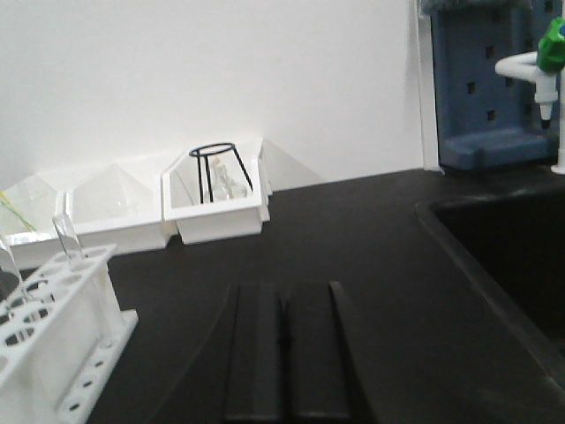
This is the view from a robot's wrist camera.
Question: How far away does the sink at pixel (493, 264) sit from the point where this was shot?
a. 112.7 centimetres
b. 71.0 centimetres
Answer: b

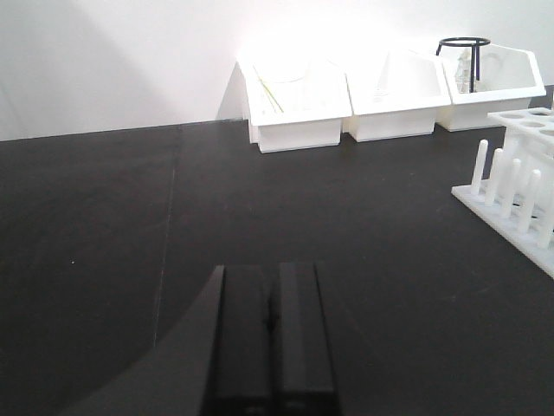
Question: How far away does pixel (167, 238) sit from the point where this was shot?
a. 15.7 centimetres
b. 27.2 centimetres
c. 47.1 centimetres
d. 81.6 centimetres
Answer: c

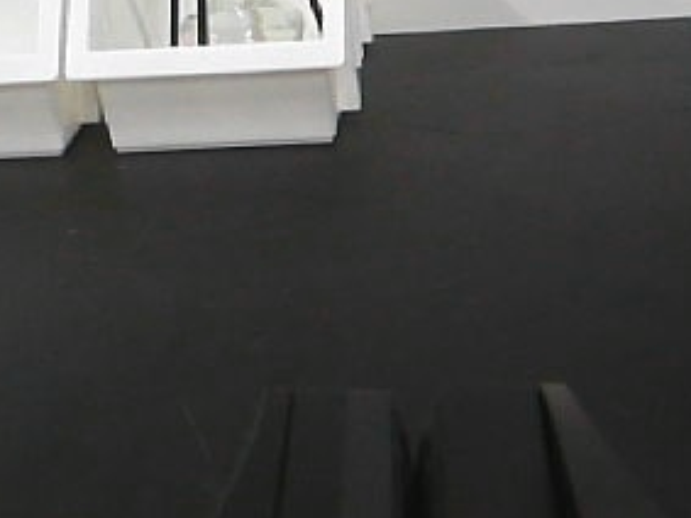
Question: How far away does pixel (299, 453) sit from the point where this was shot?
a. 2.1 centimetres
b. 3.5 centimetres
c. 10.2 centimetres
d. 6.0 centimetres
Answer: c

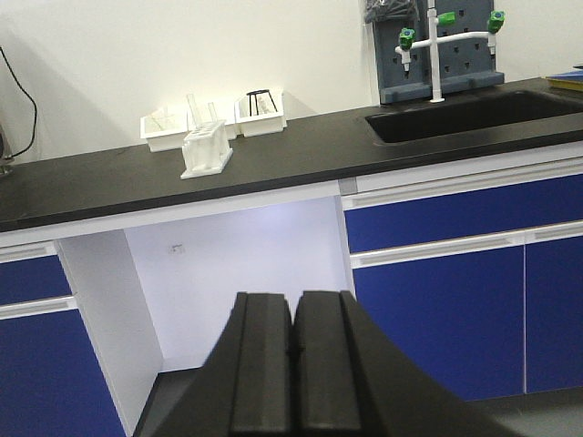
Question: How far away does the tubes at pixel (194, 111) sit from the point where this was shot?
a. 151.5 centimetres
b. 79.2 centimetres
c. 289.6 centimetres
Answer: a

